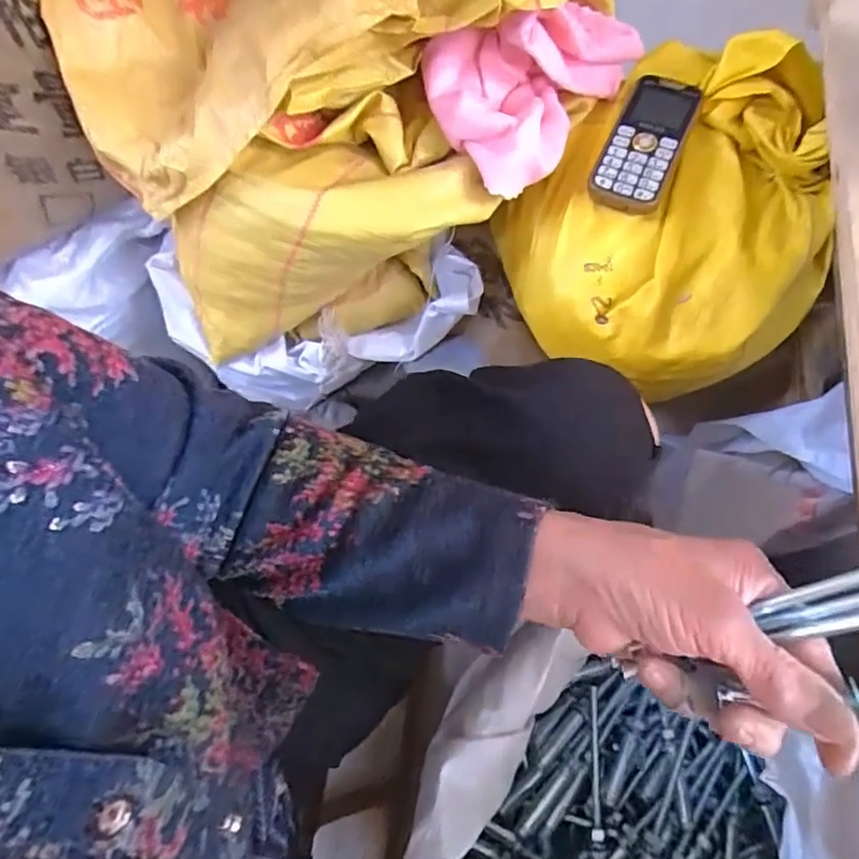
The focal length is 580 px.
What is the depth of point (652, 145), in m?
0.46
